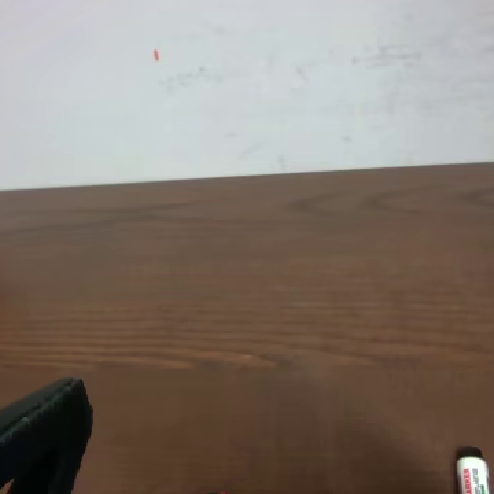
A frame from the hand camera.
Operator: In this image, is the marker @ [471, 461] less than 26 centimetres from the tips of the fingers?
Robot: yes
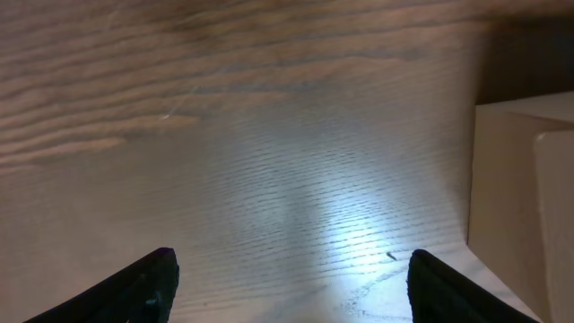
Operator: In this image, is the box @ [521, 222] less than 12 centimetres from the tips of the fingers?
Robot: no
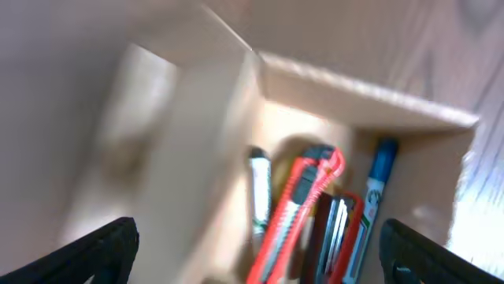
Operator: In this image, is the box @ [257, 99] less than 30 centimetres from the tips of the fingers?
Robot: yes
